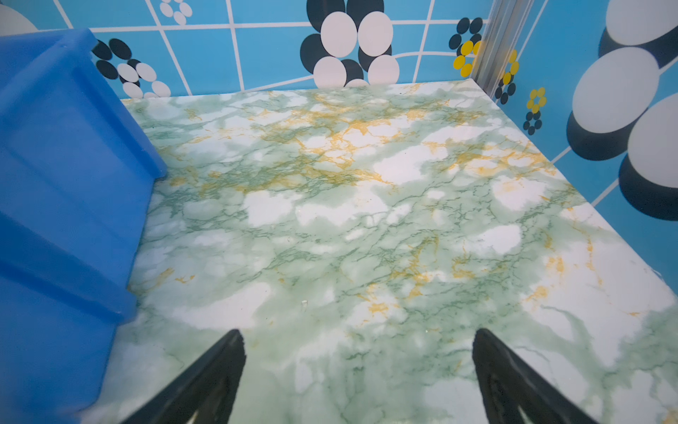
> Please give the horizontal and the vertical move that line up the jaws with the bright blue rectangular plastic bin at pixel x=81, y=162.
left: 17.6 cm, then up: 4.3 cm
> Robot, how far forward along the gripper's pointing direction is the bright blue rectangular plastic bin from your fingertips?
about 9.0 cm
